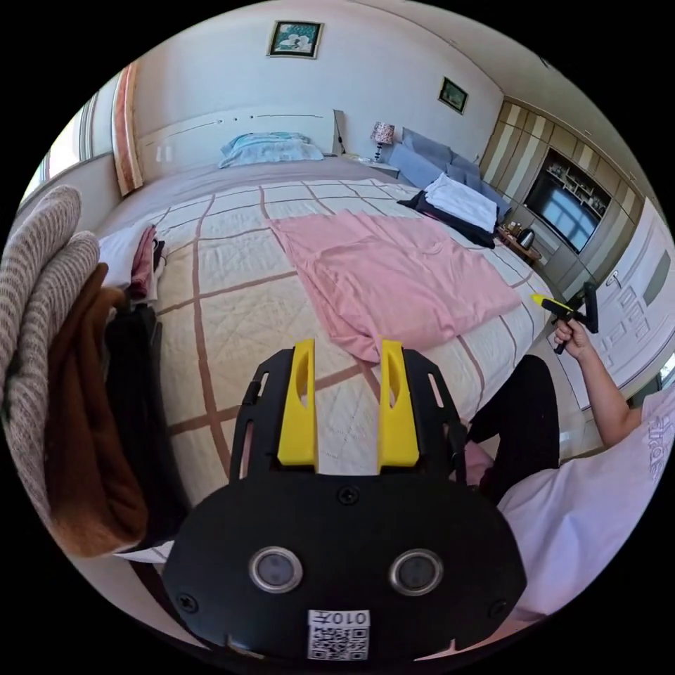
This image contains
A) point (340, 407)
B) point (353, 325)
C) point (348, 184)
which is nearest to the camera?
point (340, 407)

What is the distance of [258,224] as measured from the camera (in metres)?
0.42

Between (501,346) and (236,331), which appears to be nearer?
(236,331)

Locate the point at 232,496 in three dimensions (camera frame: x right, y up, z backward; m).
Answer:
(-0.032, -0.046, -0.043)

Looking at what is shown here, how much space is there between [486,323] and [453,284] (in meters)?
0.11

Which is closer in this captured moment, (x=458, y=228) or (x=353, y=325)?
(x=353, y=325)

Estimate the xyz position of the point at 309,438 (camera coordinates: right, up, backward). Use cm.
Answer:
(-1.1, -3.5, -6.8)

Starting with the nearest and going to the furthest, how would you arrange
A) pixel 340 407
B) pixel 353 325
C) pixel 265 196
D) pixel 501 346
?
pixel 340 407 < pixel 353 325 < pixel 501 346 < pixel 265 196

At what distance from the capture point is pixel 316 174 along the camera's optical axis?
81.1cm

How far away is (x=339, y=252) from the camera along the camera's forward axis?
1.249ft

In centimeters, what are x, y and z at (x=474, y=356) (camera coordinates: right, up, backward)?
(23.8, -2.3, -30.1)

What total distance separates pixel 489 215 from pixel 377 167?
5.533ft

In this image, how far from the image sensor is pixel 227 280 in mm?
297

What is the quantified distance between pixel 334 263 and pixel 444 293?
0.22 metres

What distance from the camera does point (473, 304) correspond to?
14.13 inches

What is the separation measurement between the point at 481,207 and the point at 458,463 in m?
0.97

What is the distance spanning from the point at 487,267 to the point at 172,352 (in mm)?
773

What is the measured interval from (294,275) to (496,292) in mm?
500

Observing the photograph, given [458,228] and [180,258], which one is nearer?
[180,258]

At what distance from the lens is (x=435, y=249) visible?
47.6cm

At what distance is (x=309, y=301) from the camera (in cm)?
29.5

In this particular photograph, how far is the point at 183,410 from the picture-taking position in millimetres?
179

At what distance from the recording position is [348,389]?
0.23m
